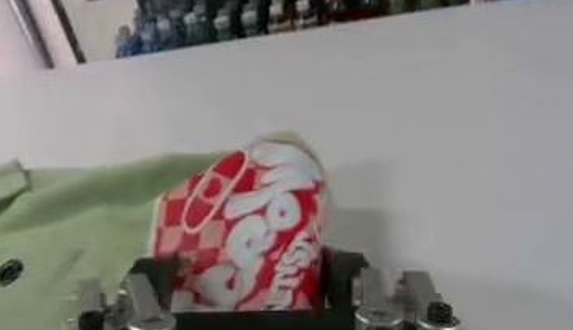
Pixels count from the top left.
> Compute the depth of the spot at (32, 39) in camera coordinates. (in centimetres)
Approximately 206.4 cm.
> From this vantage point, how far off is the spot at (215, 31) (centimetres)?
Close to 137.5 cm.
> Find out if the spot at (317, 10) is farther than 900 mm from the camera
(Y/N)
Y
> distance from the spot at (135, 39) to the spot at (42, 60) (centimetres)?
90.0 cm or so.
